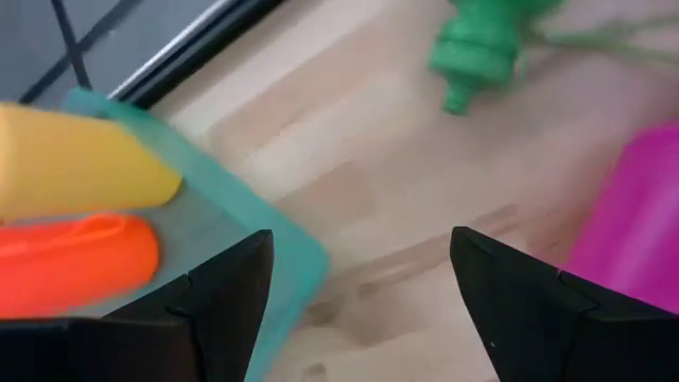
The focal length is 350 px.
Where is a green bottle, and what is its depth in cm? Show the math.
Location: (477, 47)
Opposite edges: (450, 20), (513, 61)
Span in pixels = sqrt((513 - 450)^2 + (61 - 20)^2) = 75 px
Actual span: about 4.2 cm
Depth = focal length * actual span / span in pixels = 350 * 4.2 / 75 = 19.6 cm
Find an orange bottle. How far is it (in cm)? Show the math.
Location: (74, 263)
Opposite edges: (71, 222), (82, 304)
Span in pixels = sqrt((82 - 71)^2 + (304 - 222)^2) = 83 px
Actual span: about 6.6 cm
Depth = focal length * actual span / span in pixels = 350 * 6.6 / 83 = 27.8 cm
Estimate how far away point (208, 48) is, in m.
0.294
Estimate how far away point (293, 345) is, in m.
0.286
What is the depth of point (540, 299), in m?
0.068
